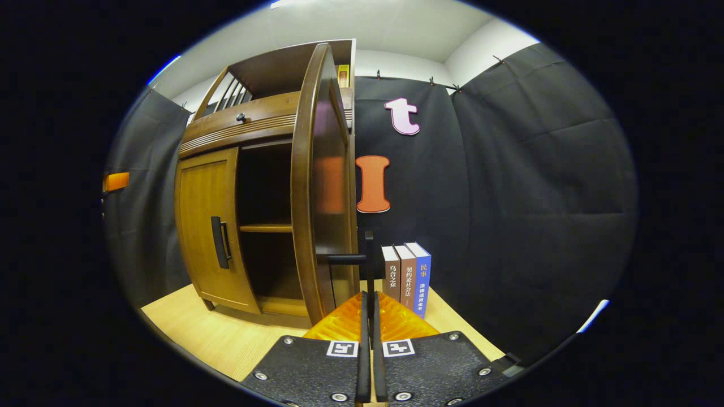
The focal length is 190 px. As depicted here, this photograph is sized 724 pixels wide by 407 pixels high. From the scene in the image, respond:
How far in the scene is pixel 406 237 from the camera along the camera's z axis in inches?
36.62

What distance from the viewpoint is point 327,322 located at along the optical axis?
0.08 meters

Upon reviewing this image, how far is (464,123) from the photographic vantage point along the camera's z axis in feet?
2.97

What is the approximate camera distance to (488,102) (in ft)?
2.15

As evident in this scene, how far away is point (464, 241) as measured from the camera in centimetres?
90.8

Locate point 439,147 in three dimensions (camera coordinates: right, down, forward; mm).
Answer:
(433, -386, 920)

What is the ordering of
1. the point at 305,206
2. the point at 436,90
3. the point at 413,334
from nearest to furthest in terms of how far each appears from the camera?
the point at 413,334, the point at 305,206, the point at 436,90

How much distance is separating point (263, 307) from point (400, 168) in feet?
3.03

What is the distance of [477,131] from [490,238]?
0.68 meters

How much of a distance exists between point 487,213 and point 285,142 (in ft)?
3.10

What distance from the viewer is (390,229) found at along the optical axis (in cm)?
92.9

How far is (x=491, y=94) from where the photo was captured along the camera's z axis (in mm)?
611

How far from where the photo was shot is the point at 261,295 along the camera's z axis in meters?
0.47

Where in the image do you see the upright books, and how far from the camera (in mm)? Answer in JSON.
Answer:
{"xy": [406, 277], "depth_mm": 437}

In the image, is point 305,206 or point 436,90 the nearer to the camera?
point 305,206

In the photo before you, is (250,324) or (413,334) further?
(250,324)

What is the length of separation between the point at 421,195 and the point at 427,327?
90.3 cm

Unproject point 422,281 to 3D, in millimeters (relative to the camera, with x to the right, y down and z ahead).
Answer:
(160, 228, 437)
